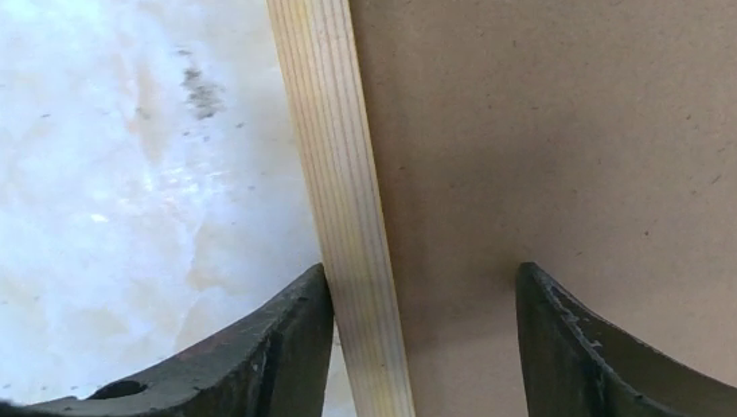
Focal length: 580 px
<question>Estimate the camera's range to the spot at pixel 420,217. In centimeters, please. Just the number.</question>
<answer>13.9</answer>
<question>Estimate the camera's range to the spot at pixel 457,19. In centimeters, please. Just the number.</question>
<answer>12.3</answer>
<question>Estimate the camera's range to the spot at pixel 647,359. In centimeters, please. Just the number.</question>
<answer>8.2</answer>
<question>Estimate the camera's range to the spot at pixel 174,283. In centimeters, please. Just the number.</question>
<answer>15.3</answer>
